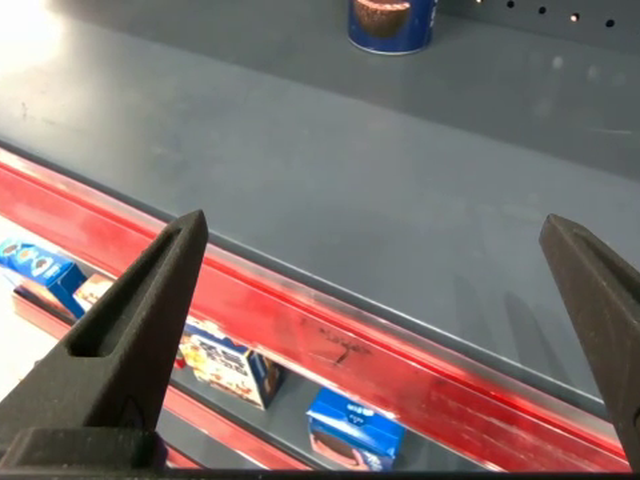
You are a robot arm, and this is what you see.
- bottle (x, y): No bottle in view
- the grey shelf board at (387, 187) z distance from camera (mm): 250
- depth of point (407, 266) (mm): 213
